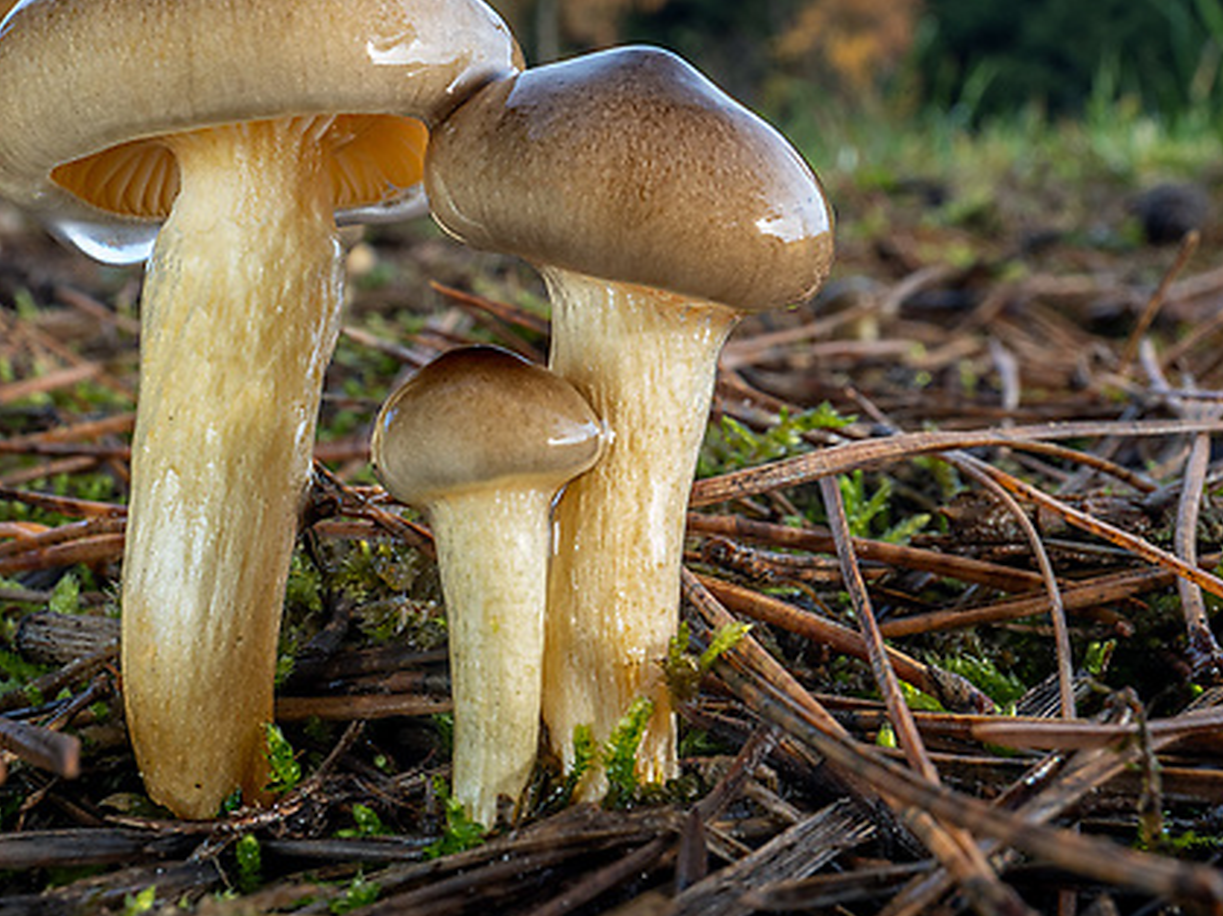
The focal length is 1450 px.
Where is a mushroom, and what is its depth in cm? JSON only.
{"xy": [240, 258], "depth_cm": 12.5}
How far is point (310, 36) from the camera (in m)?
0.110
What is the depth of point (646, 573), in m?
0.124
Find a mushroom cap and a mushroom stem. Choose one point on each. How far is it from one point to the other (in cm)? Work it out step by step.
Mushroom cap: pixel (220, 65), depth ~ 10.9 cm
Mushroom stem: pixel (220, 453), depth ~ 12.5 cm
Difference across the image ~ 3.1 cm
Depth difference = 12.5 - 10.9 = 1.6 cm
Straight-line distance = sqrt(difference across the image**2 + depth difference**2) = sqrt(3.1**2 + 1.6**2) = 3.5 cm
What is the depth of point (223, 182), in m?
0.124
